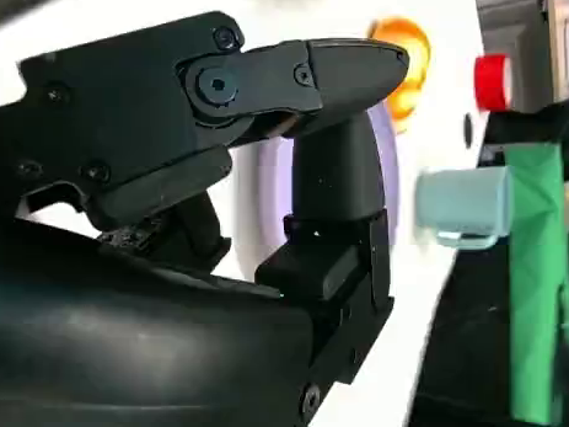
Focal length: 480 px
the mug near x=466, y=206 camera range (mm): 512
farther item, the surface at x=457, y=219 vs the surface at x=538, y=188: surface at x=538, y=188
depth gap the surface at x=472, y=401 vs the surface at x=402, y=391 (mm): 292
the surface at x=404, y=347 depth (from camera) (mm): 517
